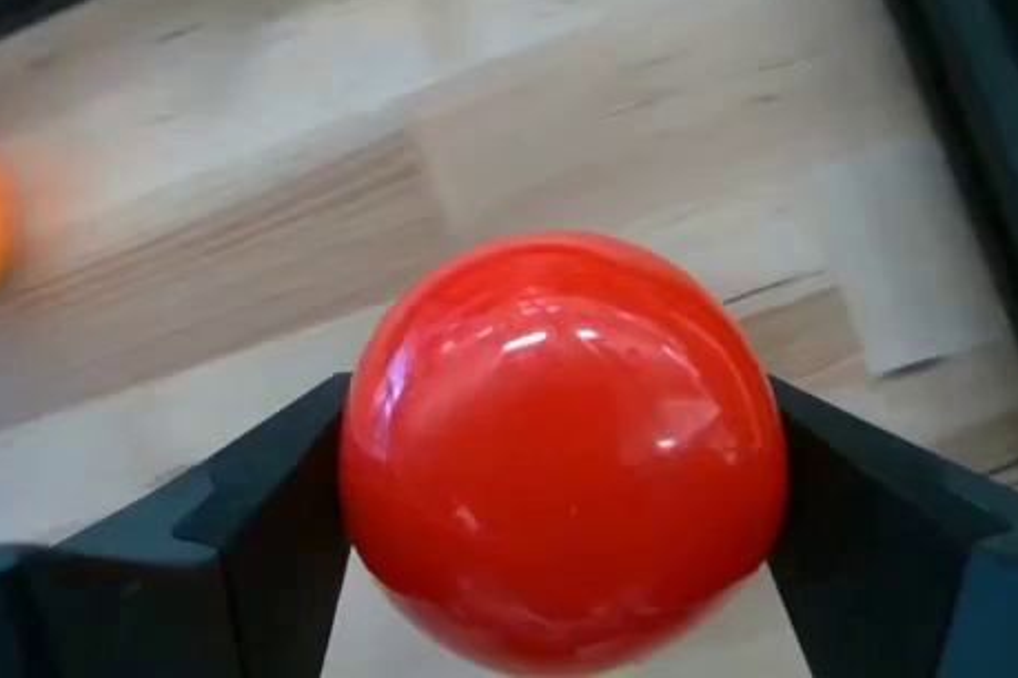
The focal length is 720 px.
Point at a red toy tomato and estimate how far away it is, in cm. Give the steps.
Pixel: (566, 444)
Endpoints: (371, 568), (741, 337)
Size in pixels = √((741 − 371)² + (568 − 337)²) = 436 px
Actual size ≈ 5.0 cm
Depth = focal length × actual size / size in pixels = 720 × 5.0 / 436 = 8.3 cm
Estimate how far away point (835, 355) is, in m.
0.144
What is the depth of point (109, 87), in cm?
18.0
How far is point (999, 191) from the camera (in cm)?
12.9
